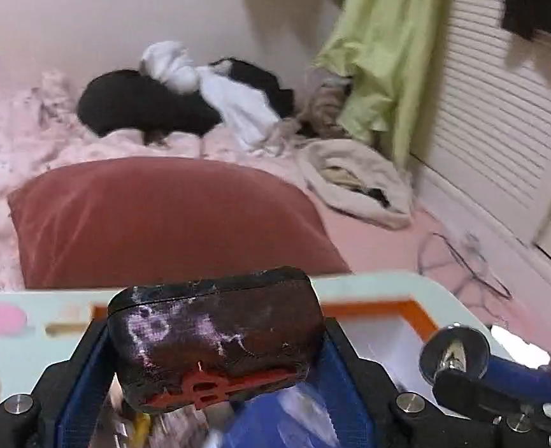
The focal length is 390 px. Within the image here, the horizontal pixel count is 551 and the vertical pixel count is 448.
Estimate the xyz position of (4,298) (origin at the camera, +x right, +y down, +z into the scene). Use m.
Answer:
(-0.229, 0.065, 0.275)

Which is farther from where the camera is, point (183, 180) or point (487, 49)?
point (487, 49)

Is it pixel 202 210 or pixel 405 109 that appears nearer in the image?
pixel 202 210

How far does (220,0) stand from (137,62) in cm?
35.5

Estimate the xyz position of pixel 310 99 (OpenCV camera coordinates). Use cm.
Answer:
(12.0, -39.6, 122.1)

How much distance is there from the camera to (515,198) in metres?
0.81

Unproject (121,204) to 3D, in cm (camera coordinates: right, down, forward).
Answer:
(-14.4, -1.8, 35.2)

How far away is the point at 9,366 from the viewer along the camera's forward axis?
0.22 metres

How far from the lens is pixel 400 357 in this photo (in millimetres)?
268

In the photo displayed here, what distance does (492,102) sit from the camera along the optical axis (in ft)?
2.76

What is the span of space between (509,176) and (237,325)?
93.0cm

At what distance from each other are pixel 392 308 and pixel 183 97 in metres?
0.89

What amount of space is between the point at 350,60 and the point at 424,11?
26.4 cm

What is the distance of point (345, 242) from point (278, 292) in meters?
0.70

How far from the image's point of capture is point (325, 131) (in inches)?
47.92

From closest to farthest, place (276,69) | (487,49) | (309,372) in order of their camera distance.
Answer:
(309,372), (487,49), (276,69)

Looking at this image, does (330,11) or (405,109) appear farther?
(330,11)

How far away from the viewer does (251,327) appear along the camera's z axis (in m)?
0.10

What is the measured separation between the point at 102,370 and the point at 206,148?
35.01 inches

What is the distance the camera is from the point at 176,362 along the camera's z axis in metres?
0.09

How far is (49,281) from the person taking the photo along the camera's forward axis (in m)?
0.31

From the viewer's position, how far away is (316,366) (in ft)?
0.37

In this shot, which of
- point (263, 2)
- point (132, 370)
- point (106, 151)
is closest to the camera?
point (132, 370)
